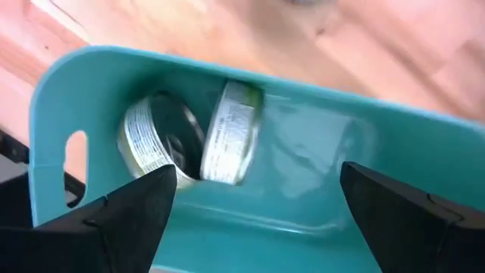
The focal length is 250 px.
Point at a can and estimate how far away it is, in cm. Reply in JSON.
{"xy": [229, 147], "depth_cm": 18.0}
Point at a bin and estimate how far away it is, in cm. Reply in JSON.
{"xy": [271, 224], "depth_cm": 28.2}
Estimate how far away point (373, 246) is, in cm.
8.6
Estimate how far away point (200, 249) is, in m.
0.238
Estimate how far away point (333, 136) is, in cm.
24.9
